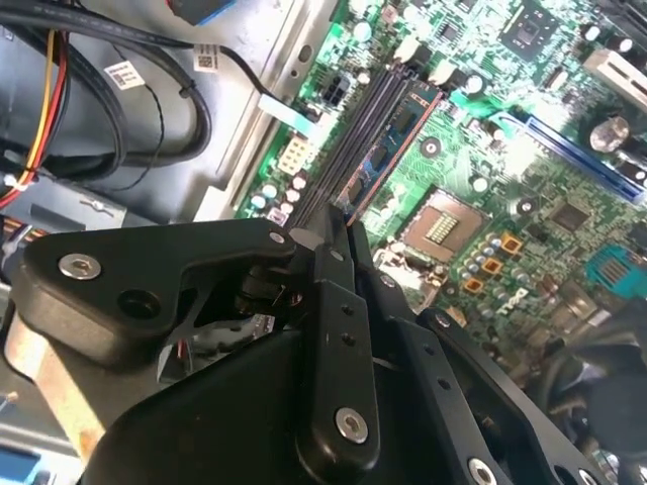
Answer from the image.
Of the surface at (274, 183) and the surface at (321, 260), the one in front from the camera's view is the surface at (321, 260).
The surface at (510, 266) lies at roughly 26.9 centimeters from the camera.
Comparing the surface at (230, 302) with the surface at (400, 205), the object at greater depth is the surface at (400, 205).
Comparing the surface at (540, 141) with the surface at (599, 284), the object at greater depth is the surface at (599, 284).
